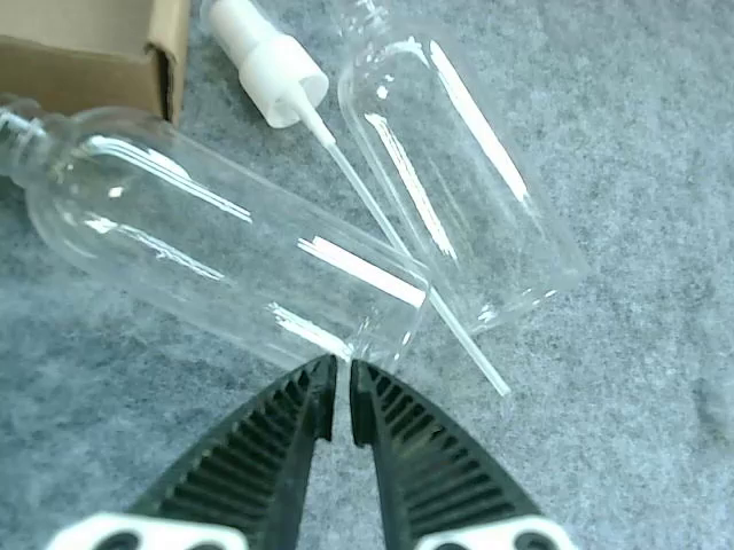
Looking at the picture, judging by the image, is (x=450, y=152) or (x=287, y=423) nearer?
(x=287, y=423)

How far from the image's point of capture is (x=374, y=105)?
0.584 feet

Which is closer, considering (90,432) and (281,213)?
(90,432)

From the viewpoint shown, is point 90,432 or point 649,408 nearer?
point 90,432

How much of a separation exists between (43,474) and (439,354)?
10.9 cm

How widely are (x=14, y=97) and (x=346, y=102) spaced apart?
0.307ft

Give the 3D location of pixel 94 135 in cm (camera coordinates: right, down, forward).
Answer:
(-6.8, -3.3, 12.3)

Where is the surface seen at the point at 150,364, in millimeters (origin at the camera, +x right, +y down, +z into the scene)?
(-60, 23, 136)

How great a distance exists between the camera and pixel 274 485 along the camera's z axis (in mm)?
87

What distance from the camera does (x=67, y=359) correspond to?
0.13 metres

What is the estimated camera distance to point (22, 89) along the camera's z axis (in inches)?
4.91

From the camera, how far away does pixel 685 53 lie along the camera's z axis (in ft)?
0.80

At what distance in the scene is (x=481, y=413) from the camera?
16.3 cm

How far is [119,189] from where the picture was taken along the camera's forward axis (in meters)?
0.13

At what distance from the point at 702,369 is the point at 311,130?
168mm

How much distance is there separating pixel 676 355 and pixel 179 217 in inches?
7.03

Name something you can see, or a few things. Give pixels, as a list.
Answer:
- clear bottle [229, 229]

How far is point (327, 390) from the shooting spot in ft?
0.37
